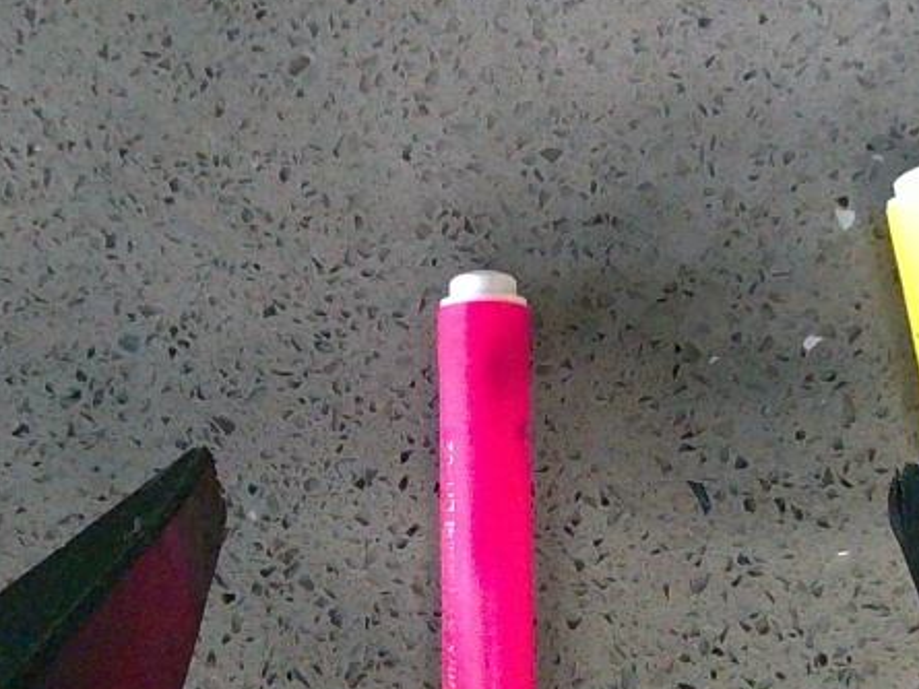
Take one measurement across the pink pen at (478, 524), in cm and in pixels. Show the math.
Real size ≈ 1.5 cm
Endpoints: (440, 525), (531, 524)
Size in the image = √((531 - 440)² + (525 - 524)²) = 91 px
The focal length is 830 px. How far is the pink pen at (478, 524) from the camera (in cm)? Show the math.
Depth = focal length · real size / size in the image = 830 · 1.5 / 91 = 13.7 cm
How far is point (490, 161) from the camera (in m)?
0.149
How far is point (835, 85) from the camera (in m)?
0.145
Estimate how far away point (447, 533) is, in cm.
13.4
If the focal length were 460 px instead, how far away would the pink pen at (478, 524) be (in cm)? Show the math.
Depth = focal length · real size / size in the image = 460 · 1.5 / 91 = 7.6 cm
